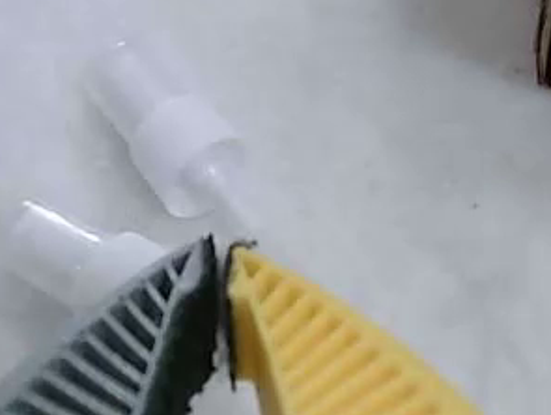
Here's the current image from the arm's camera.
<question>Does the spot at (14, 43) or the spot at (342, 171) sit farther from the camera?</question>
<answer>The spot at (14, 43).</answer>
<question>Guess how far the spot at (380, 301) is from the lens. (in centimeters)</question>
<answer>About 18 cm.</answer>
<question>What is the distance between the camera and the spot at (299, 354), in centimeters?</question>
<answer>About 11 cm.</answer>
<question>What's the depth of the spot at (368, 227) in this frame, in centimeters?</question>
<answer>About 19 cm.</answer>
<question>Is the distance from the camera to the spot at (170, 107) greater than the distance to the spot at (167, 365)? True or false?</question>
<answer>True.</answer>
